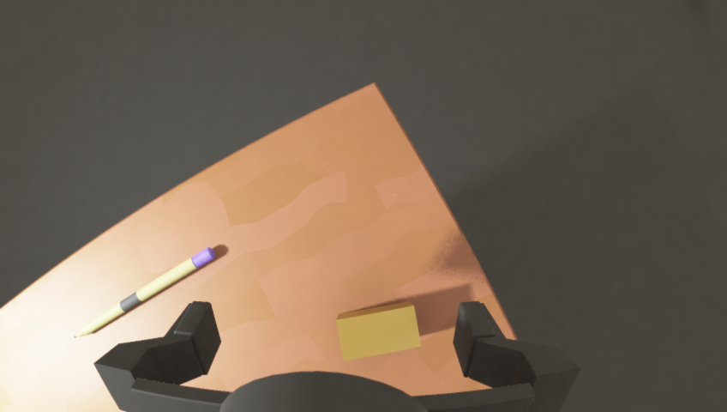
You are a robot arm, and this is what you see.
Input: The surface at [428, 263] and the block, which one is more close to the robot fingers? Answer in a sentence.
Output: From the fingertips, the nearer of the surface at [428, 263] and the block is the block.
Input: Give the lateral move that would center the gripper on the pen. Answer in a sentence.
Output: Compared with the fingertips, the pen sits off to the side by 131 millimetres left.
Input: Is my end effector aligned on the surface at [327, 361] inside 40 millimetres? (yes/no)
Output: No
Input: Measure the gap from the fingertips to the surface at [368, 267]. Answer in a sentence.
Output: Right now, the surface at [368, 267] is 85 millimetres from the gripper tips.
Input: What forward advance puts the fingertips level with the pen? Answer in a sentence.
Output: The remaining forward travel before the fingers are even with the pen is 66 millimetres.
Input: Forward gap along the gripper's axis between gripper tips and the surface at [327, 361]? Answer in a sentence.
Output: Along the gripper's pointing direction, the surface at [327, 361] lies ahead of the fingertips by 51 millimetres.
